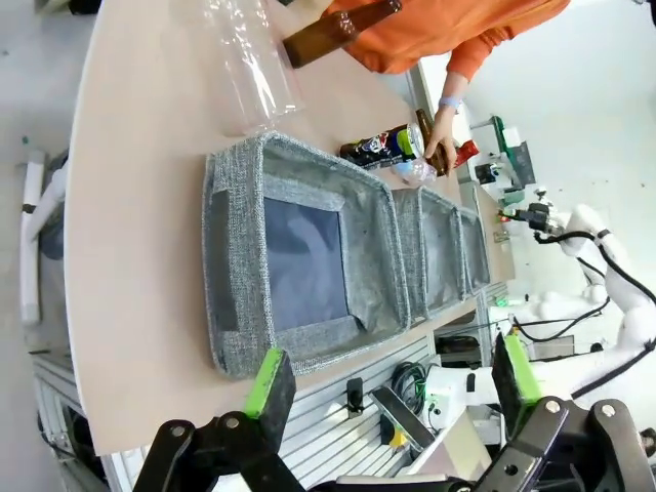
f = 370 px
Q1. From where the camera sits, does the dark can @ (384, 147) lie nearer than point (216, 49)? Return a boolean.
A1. false

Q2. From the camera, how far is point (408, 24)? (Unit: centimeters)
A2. 69.0 centimeters

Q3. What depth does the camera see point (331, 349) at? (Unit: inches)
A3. 18.1 inches

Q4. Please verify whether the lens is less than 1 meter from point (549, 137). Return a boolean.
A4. false

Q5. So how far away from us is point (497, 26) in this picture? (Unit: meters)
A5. 0.706 meters

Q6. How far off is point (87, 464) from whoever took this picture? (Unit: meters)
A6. 0.677 meters

